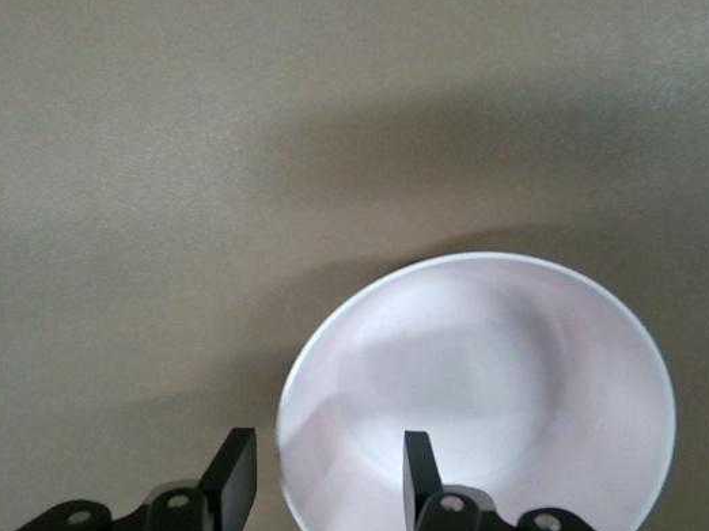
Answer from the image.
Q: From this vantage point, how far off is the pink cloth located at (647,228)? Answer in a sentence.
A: There isn't a pink cloth in this view.
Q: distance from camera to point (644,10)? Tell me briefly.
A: Looks like 0.173m.
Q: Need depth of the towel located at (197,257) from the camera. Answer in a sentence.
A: I don't see any towel in this image.
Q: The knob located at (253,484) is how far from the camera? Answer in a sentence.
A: No knob in view, so I can't say.
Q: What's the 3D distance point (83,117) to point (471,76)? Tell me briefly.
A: 0.132m or so.
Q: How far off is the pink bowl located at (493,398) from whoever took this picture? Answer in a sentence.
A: I'd say 0.193m.
